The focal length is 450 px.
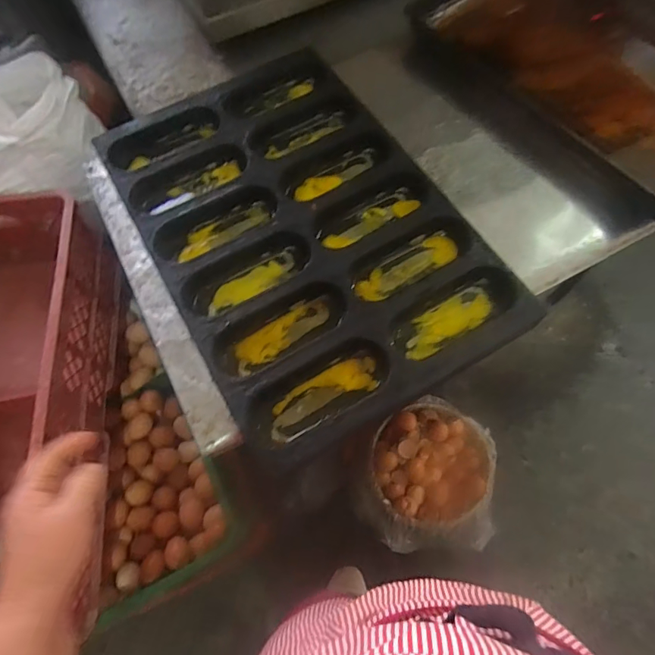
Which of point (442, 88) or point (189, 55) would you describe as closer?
point (442, 88)

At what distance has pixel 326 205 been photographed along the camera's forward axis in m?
0.646

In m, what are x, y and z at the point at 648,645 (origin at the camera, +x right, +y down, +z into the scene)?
(0.781, 0.773, 1.089)

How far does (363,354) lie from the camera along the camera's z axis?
57.8cm

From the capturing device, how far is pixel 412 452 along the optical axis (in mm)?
994

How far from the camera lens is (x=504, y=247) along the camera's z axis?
2.186ft

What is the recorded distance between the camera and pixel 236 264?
633 mm

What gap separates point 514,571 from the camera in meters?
1.202

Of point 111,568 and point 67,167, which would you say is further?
point 67,167

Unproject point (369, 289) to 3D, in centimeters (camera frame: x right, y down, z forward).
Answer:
(5.9, -5.3, 62.8)

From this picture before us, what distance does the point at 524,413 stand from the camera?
4.275ft

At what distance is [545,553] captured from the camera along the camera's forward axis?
119.4 centimetres

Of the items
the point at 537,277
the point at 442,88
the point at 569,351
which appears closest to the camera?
the point at 537,277

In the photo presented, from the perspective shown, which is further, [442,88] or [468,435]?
[468,435]

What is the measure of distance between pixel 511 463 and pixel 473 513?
1.339 ft

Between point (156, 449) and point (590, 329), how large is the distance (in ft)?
4.166

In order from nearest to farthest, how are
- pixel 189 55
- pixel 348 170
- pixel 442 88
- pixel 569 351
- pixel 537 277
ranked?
pixel 537 277 → pixel 348 170 → pixel 442 88 → pixel 189 55 → pixel 569 351

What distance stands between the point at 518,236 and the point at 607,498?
0.912m

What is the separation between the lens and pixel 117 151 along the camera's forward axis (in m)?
0.705

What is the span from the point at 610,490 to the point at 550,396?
0.917 feet

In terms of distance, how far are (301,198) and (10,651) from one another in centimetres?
59.5

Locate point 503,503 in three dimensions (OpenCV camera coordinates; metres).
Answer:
(0.501, 0.501, 1.272)

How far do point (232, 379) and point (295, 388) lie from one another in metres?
0.080
